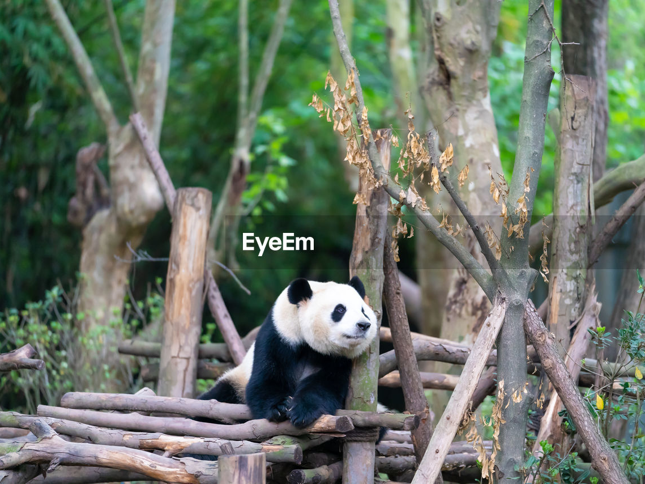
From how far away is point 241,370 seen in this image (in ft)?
13.9

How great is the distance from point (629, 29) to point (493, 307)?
1050 cm

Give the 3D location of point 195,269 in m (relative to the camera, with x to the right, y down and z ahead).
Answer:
(-0.95, 0.21, 5.03)

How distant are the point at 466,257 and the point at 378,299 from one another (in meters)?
0.61

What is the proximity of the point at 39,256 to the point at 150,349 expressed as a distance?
4.66m

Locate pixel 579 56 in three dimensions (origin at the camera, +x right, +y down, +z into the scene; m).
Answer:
(2.30, -1.66, 5.95)

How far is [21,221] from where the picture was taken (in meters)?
8.90

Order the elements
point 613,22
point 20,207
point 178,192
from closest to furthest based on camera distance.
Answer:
point 178,192, point 20,207, point 613,22

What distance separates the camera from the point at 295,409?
11.1 feet

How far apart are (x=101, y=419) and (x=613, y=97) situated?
865 centimetres

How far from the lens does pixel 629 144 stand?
10.7 metres

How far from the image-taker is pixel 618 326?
221 inches

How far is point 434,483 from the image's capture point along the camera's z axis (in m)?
3.19

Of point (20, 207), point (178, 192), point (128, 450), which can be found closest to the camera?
point (128, 450)

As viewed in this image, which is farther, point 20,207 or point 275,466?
point 20,207

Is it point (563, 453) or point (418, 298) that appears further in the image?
point (418, 298)

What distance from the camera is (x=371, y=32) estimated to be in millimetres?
10192

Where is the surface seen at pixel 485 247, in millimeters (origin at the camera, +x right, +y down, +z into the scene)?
(796, 26, 3246)

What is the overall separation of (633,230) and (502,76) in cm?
407

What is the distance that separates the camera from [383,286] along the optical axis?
3821mm

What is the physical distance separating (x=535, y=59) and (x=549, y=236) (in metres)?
1.72

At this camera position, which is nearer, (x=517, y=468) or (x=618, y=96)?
(x=517, y=468)

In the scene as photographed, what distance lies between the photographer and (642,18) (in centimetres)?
1182
